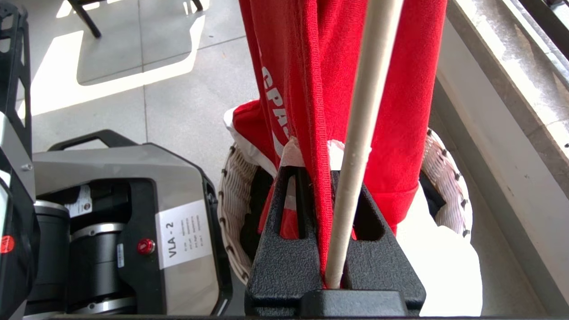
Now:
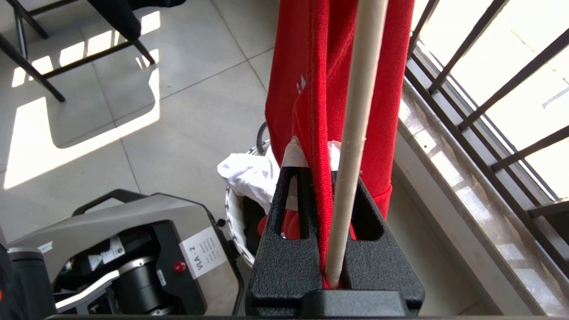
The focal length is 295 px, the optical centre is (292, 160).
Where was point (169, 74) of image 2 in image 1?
[215, 23]
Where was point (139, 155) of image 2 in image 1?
[158, 107]
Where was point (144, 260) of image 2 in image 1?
[111, 227]
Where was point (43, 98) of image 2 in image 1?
[81, 31]
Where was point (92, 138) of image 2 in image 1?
[115, 79]
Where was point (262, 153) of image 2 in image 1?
hidden
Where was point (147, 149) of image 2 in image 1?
[168, 101]
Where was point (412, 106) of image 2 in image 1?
[549, 81]
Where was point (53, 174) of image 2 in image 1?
[66, 111]
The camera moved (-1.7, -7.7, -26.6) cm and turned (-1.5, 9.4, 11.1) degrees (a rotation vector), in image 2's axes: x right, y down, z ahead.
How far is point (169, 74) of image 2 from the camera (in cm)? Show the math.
Match in image 1: (215, 23)
Lens distortion: small
Without the rotation = (215, 23) rotated by (1.5, -9.4, -11.1) degrees = (131, 28)
Shift in y = 28 − 74 = -46 px
Pixels from centre = 28 − 160 = -132 px
Depth = (focal length × move down − pixels from centre × move ahead) / shift = (295 × (-7.7) − (-132) × (-26.6)) / (-46) = (-2271.5 − 3511.2) / (-46) = -5782.7 / (-46) = 125.7 cm
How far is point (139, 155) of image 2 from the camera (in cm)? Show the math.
Match in image 1: (158, 107)
Lens distortion: small
Without the rotation = (158, 107) rotated by (1.5, -9.4, -11.1) degrees = (84, 128)
Shift in x = 84 − 139 = -55 px
Pixels from centre = 84 − 292 = -208 px
Depth = (focal length × move right − pixels from centre × move ahead) / shift = (295 × (-1.7) − (-208) × (-26.6)) / (-55) = (-501.5 − 5532.8) / (-55) = -6034.3 / (-55) = 109.7 cm
